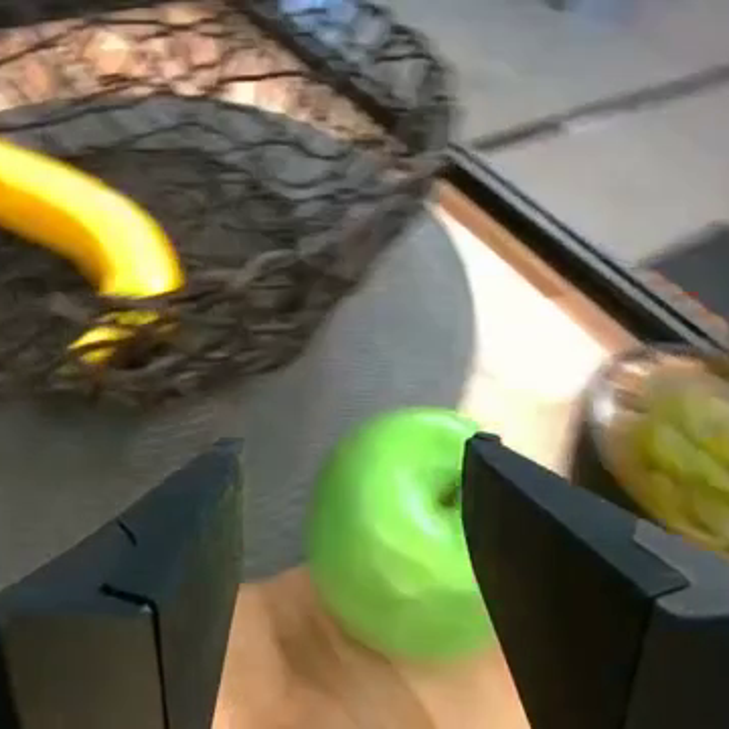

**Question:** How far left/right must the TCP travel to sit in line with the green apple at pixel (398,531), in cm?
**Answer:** 1.6 right

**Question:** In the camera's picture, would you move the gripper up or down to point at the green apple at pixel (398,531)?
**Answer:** down

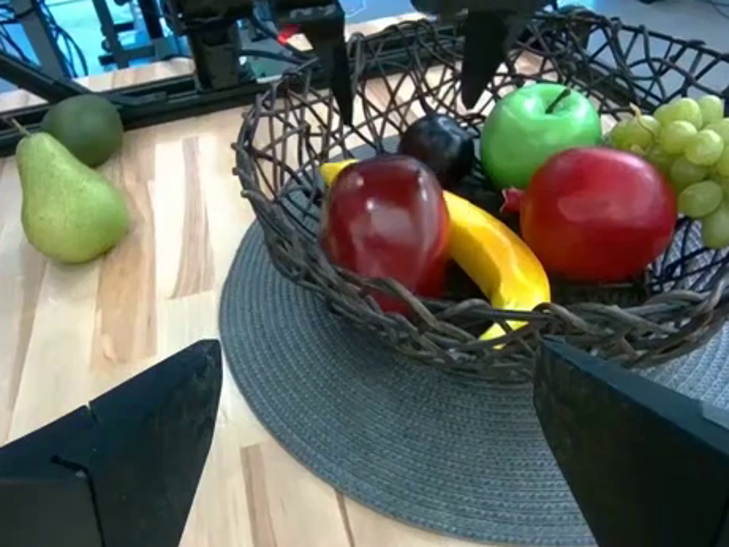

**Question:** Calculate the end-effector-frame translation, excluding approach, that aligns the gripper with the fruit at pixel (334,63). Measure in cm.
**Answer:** 1.3 left and 6.5 up

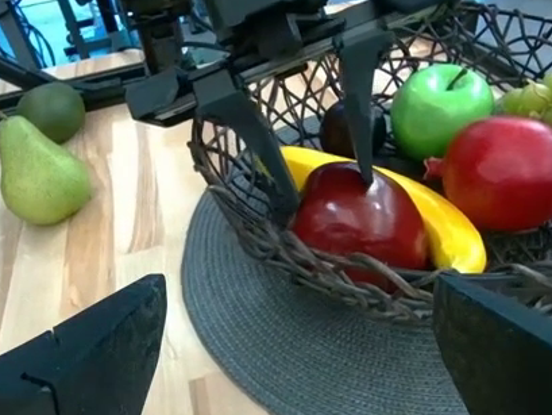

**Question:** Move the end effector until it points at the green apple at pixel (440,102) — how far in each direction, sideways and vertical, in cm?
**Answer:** 12.0 right and 2.5 up

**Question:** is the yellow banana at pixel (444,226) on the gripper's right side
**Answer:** Yes.

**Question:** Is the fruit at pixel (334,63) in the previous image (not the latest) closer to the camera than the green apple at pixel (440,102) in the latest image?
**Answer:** Yes.

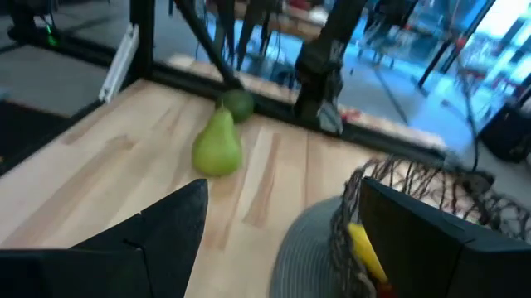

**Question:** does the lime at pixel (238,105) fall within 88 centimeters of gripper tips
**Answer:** Yes.

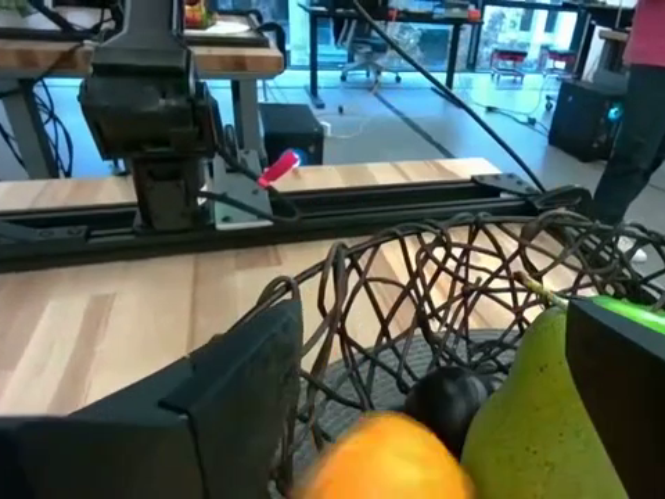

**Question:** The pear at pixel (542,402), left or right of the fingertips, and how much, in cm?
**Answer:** 3.4 right

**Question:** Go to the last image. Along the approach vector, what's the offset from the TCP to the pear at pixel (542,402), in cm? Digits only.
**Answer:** 2.0

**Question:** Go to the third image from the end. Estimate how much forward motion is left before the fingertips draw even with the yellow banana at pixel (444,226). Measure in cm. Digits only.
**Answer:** 14.7

